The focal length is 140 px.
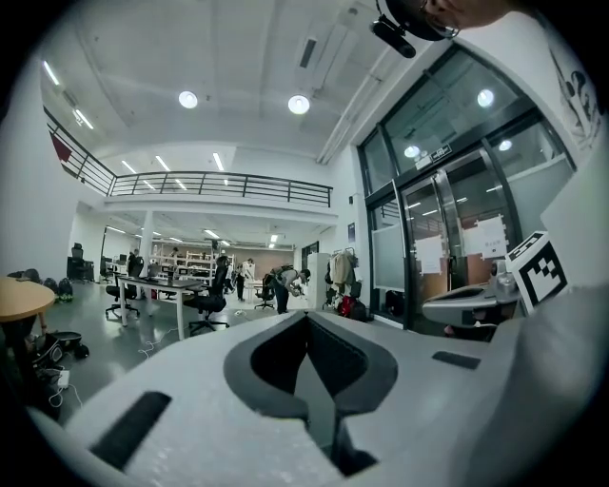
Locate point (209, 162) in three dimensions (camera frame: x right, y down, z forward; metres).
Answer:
(-4.151, -3.581, 5.174)

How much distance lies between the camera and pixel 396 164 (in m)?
2.50

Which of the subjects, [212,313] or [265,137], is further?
[265,137]

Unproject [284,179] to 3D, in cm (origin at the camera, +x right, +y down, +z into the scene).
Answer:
(-59.5, -190.8, 405.0)

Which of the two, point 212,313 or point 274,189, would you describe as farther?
point 274,189

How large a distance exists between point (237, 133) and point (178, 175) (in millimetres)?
2253

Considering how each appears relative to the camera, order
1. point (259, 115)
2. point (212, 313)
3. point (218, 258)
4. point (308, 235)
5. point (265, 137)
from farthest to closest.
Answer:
point (308, 235)
point (265, 137)
point (259, 115)
point (212, 313)
point (218, 258)

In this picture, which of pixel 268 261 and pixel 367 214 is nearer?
pixel 367 214

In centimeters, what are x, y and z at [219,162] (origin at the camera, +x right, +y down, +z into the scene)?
(-364.5, -349.8, 518.4)

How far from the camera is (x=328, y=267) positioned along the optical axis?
13.073 ft

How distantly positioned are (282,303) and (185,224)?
435.6 cm

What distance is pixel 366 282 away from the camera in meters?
2.96

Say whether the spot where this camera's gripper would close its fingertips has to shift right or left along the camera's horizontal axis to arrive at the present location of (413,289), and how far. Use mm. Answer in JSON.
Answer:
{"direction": "right", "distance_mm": 1837}

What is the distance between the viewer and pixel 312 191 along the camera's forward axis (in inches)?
170.86

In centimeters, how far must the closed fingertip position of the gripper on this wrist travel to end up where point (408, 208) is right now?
288.0

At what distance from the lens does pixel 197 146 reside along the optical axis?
421.0 cm

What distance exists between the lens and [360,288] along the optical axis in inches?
105.62

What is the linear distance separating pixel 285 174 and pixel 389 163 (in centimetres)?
293.4

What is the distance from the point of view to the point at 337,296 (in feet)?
10.83

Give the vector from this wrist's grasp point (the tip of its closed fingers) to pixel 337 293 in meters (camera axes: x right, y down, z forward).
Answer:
(0.822, 1.206, 3.318)

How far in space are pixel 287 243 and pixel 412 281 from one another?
520.6 centimetres

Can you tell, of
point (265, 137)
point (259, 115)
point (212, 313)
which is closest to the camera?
point (212, 313)

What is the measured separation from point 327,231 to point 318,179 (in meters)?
1.77

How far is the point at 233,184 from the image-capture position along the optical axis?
12.242 ft

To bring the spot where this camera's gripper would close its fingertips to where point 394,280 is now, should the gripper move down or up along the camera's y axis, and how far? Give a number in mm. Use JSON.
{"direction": "down", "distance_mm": 659}

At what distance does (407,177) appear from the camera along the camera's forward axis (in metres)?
2.11

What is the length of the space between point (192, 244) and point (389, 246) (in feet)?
22.26
